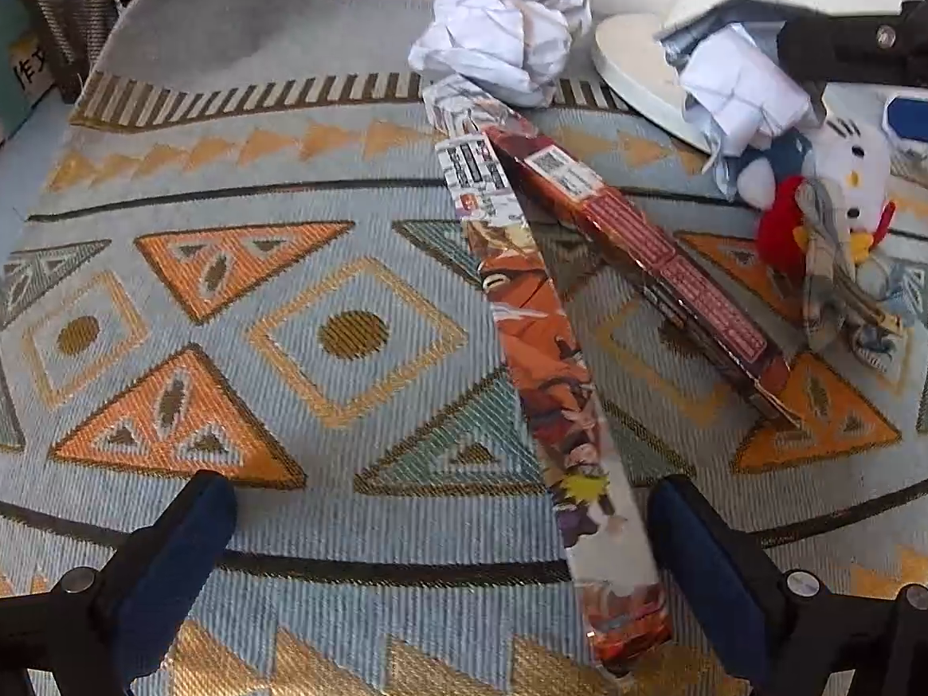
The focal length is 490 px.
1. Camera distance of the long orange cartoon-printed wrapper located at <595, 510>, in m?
roughly 0.085 m
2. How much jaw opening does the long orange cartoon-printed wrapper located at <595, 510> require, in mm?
roughly 15 mm
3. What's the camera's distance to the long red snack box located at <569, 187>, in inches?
roughly 5.3 in
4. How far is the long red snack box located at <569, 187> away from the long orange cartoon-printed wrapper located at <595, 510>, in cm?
roughly 9.0 cm
